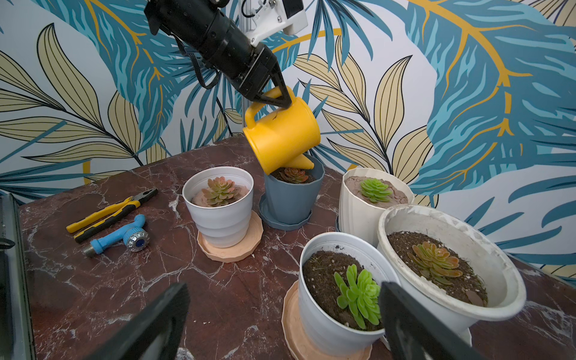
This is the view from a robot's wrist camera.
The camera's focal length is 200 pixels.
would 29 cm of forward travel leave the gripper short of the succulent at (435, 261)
no
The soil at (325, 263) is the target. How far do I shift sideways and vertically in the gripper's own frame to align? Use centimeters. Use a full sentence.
To center the soil at (325, 263) on the tool axis, the gripper moves 5.2 cm right and 11.8 cm down.
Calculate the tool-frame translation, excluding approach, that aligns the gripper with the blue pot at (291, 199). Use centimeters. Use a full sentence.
The sideways and vertical offset from the gripper's axis to the blue pot at (291, 199) is 1.2 cm right and 10.8 cm down.
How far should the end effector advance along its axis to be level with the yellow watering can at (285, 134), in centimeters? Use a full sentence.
Looking down the gripper's axis, the fingertips are behind the yellow watering can at (285, 134) by 25.6 cm.
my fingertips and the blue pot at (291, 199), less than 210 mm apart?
no
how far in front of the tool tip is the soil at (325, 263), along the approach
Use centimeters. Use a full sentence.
To be level with the soil at (325, 263), the gripper must still advance 12.2 cm.
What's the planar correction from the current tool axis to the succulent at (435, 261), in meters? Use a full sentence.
The alignment correction needed for the succulent at (435, 261) in the tool frame is 0.197 m right and 0.122 m down.
